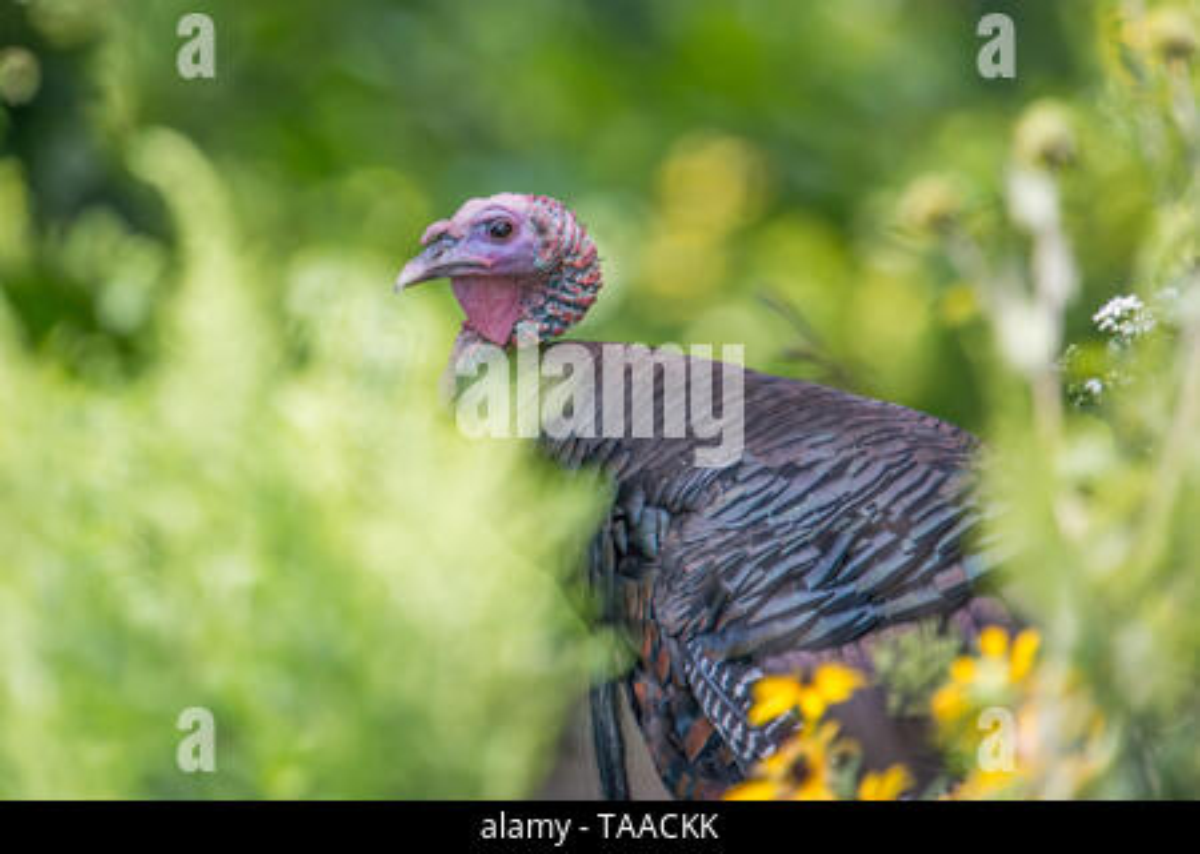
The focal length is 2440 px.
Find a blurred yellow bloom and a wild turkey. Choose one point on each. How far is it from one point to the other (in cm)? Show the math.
Blurred yellow bloom: pixel (804, 692), depth ~ 162.8 cm
Wild turkey: pixel (734, 524), depth ~ 179.0 cm
Difference across the image ~ 11.2 cm
Depth difference = 179.0 - 162.8 = 16.2 cm
Total distance = sqrt(difference across the image**2 + depth difference**2) = sqrt(11.2**2 + 16.2**2) = 19.7 cm
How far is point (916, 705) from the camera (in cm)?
160.5
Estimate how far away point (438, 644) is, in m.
2.308
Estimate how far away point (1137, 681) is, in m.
1.365
